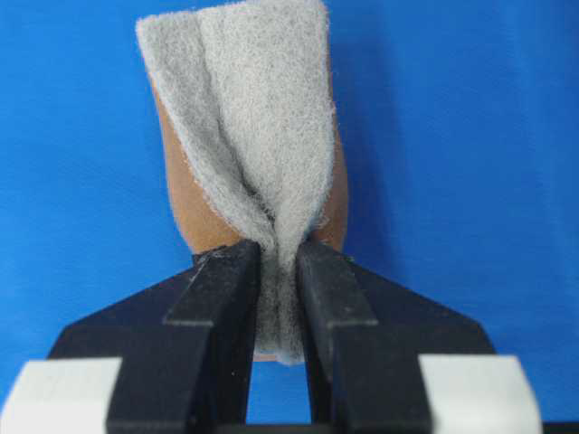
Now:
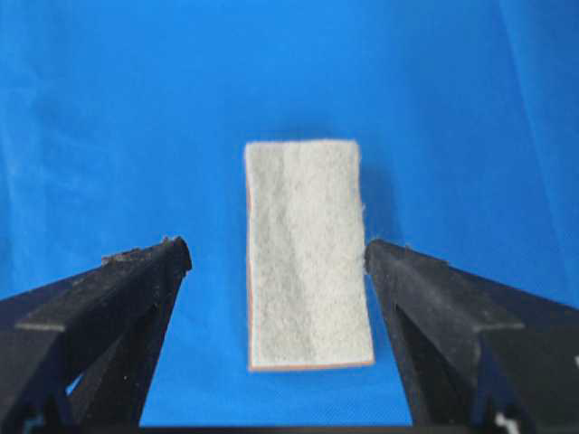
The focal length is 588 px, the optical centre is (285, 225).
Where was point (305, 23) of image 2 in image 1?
out of view
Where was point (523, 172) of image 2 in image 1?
[455, 32]
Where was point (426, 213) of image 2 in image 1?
hidden
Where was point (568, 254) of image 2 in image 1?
[524, 152]
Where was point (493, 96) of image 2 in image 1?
out of view
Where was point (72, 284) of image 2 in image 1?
on the gripper
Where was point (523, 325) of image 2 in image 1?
on the gripper
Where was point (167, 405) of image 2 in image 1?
out of view
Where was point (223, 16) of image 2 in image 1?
out of view
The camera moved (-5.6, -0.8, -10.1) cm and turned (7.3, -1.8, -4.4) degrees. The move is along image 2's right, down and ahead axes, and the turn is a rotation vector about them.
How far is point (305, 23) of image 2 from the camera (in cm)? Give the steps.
Same point in image 1: out of view, so can't triangulate
Estimated depth: about 33.4 cm
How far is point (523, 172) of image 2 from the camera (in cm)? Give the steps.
Same point in image 1: (455, 32)
Lens distortion: small
With the camera's turn undone = (455, 32) rotated by (-7.3, 1.8, 4.4) degrees = (481, 124)
Parallax in y = 124 - 172 = -48 px
Pixels from centre = 124 - 225 = -101 px
Depth = (focal length * move down - pixels from centre * move ahead) / parallax = (588 * (-0.8) - (-101) * (-10.1)) / (-48) = (-470.4 - 1020.1) / (-48) = -1490.5 / (-48) = 31.1 cm
